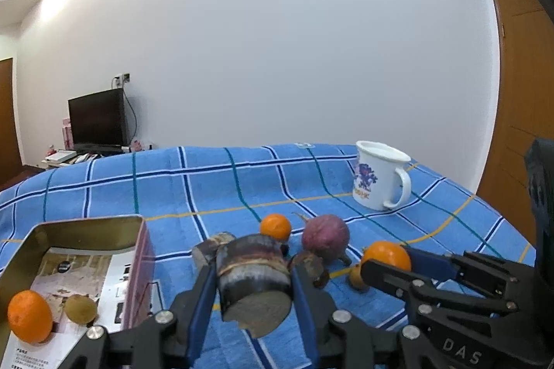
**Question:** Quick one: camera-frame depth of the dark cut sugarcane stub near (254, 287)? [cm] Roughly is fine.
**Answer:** It's roughly 10 centimetres from the lens.

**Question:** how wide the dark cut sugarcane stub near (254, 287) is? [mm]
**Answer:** Just about 34 millimetres.

